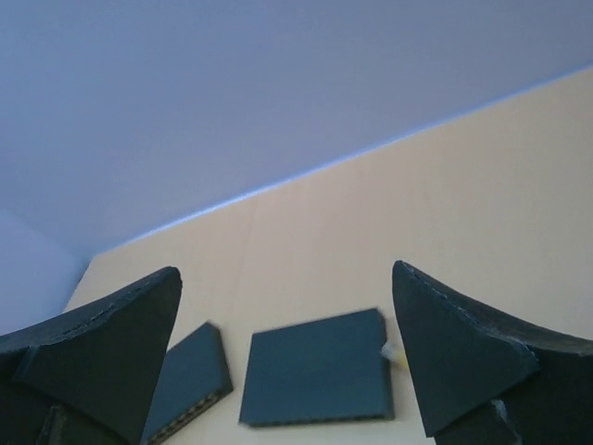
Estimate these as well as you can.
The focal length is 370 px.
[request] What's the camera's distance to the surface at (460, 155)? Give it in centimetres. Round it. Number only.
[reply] 46
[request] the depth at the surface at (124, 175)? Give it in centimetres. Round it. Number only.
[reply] 70
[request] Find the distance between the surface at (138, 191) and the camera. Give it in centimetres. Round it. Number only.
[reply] 73
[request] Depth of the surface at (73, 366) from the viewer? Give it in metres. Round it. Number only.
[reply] 0.08
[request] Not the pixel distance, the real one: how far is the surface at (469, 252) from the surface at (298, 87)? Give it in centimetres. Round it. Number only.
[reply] 31
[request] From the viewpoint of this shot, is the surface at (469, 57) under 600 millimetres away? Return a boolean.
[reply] True
